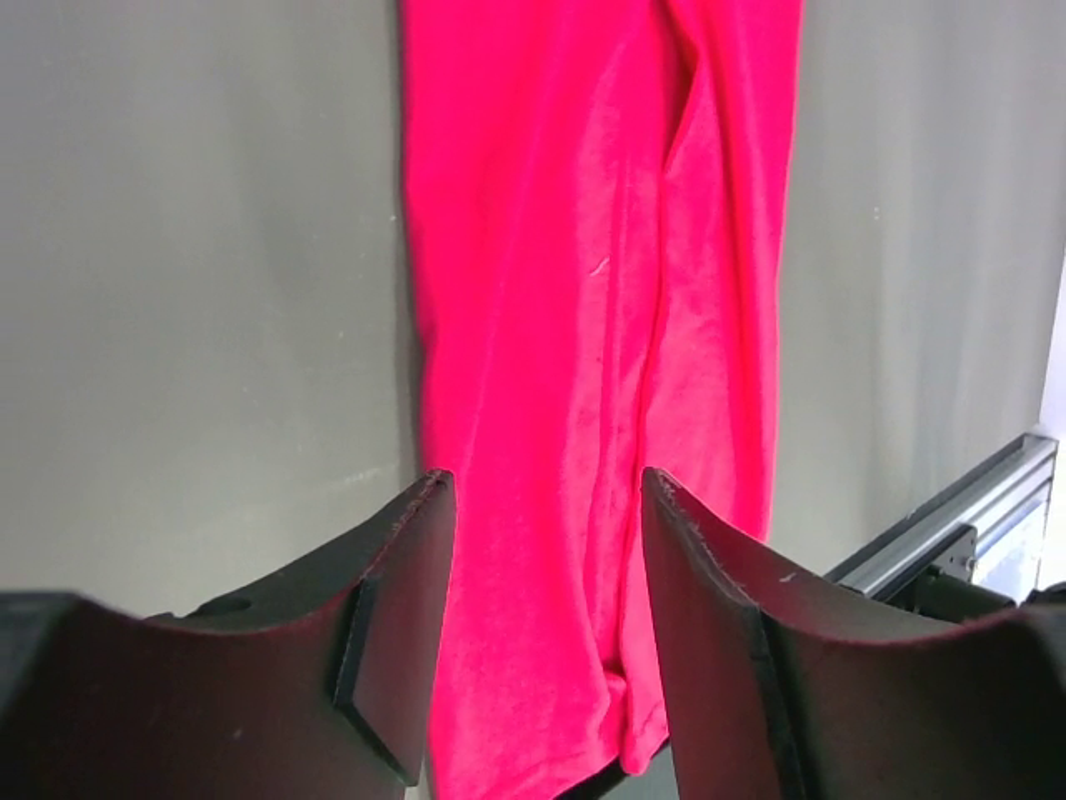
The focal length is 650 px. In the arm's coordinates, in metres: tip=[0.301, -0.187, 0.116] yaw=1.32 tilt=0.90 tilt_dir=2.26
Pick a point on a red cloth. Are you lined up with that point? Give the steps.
Red cloth: at (597, 142)
Spot straight below the gripper: (377, 414)
Gap right in the picture ≈ 0.088 m
Gap up in the picture ≈ 0.098 m
Picture right, in the arm's axes = (cos(yaw), sin(yaw)) = (cos(1.32), sin(1.32)) = (0.248, 0.969)
Picture up, in the arm's axes = (-sin(yaw), cos(yaw)) = (-0.969, 0.248)
Move = gap right × picture right + gap up × picture up = 0.088 × (0.248, 0.969) + 0.098 × (-0.969, 0.248) = (-0.073, 0.110) m
Goal = tip + move = (0.301, -0.187) + (-0.073, 0.110) = (0.228, -0.077) m
Distance to move = √((-0.073)² + 0.110²) = 0.132 m
Lined up (within 0.02 m)? 0.132 ≥ 0.02, so no
